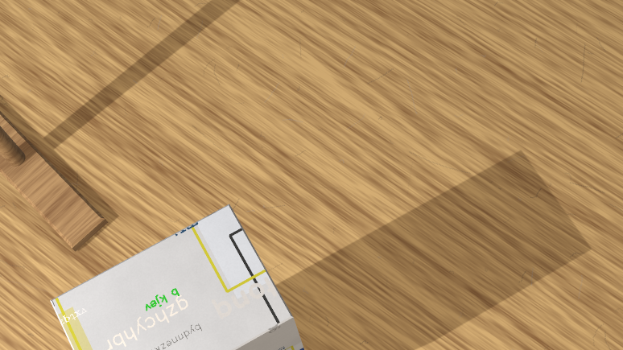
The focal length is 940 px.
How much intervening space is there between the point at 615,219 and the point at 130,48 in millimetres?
375

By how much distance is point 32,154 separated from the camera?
0.67 m

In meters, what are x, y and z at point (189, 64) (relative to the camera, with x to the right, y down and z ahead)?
(-0.092, -0.083, 0.706)

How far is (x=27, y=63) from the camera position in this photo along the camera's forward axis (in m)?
0.71

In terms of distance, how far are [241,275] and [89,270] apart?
0.22 meters

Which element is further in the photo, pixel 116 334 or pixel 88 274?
pixel 88 274

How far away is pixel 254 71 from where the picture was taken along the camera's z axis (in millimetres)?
701

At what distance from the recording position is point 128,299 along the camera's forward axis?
0.46 m

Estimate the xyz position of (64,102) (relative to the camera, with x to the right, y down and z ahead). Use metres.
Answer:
(-0.183, -0.054, 0.701)

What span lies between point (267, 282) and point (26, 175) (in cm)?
27.9

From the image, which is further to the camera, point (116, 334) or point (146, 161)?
point (146, 161)

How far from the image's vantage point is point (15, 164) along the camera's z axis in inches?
26.27

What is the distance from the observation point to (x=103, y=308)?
461 millimetres

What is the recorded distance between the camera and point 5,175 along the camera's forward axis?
26.34 inches

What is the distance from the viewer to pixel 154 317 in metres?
0.46

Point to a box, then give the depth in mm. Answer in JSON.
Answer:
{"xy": [186, 315], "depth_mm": 457}

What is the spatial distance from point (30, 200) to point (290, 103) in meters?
0.20
